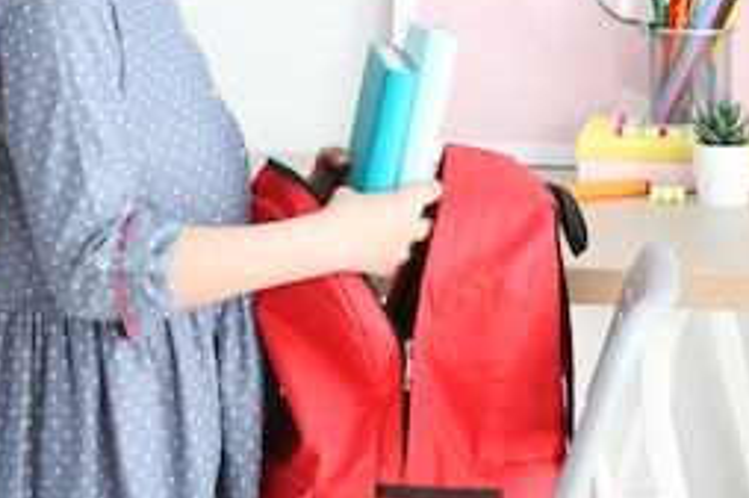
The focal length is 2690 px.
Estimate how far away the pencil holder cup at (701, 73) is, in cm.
265.4
